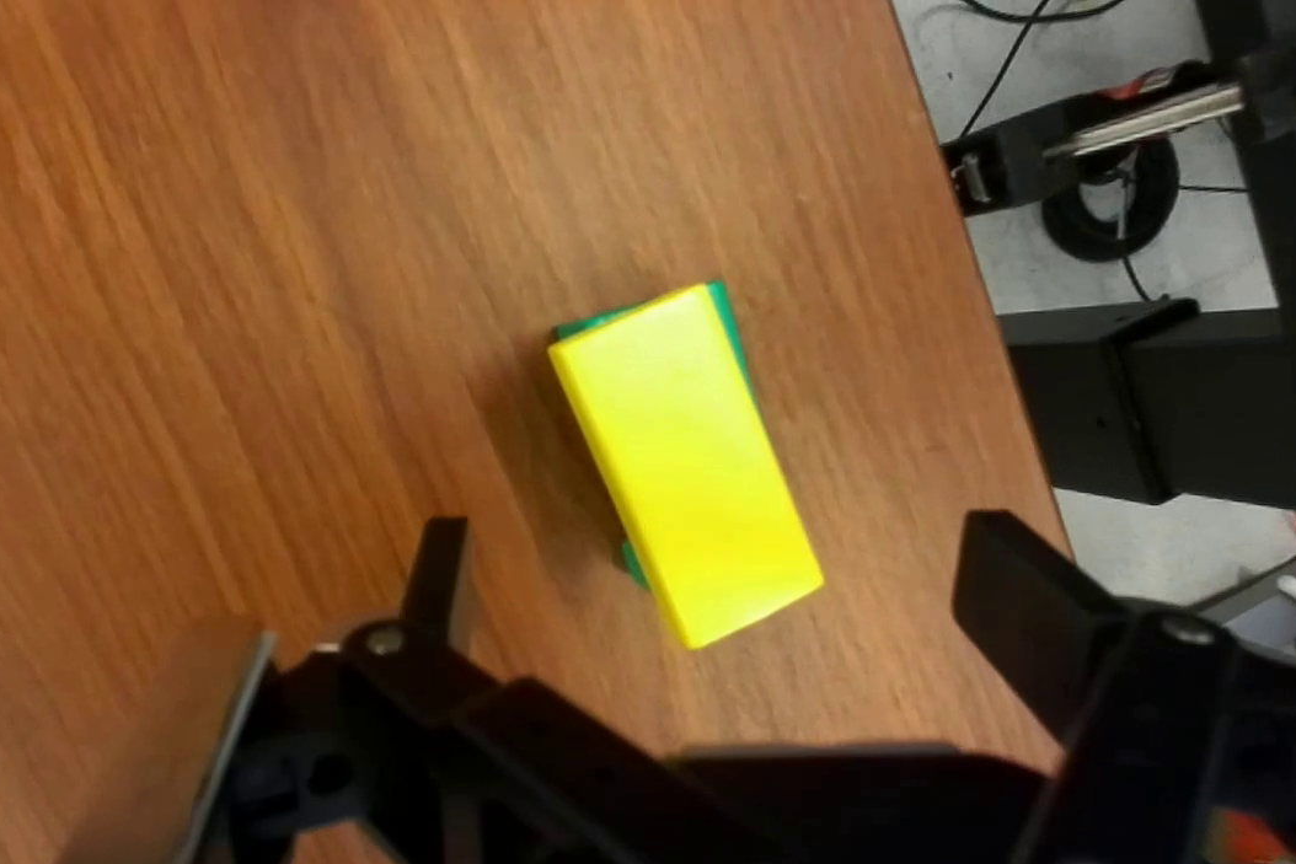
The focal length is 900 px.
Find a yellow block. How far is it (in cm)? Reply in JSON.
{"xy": [649, 373], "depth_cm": 15.3}
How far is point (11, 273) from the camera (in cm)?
17.6
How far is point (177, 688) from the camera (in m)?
0.103
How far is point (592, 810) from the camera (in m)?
0.079
